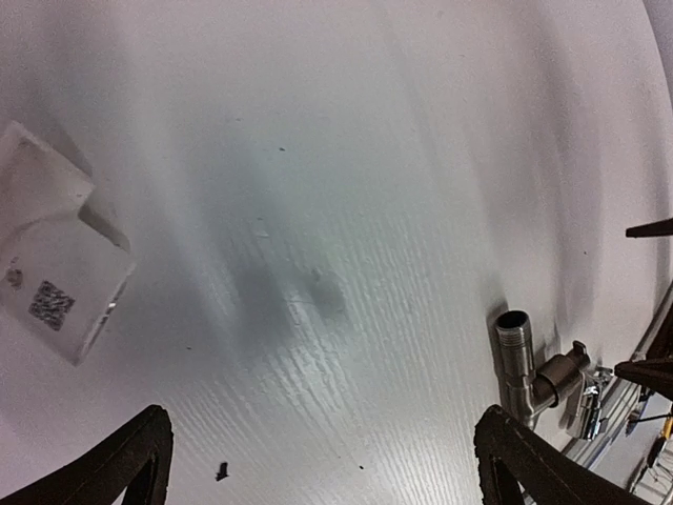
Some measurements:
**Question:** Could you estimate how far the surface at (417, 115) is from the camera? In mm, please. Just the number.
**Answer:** 147

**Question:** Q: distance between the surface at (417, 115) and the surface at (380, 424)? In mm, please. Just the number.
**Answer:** 145

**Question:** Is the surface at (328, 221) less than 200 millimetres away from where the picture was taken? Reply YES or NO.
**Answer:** YES

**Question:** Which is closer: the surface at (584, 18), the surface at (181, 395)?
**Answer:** surface at (181, 395)

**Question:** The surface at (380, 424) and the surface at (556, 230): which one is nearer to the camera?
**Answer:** surface at (380, 424)

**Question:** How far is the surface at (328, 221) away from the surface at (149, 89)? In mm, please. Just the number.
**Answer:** 82

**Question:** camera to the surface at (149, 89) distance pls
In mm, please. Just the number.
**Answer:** 104

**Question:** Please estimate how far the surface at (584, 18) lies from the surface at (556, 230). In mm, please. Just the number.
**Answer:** 198

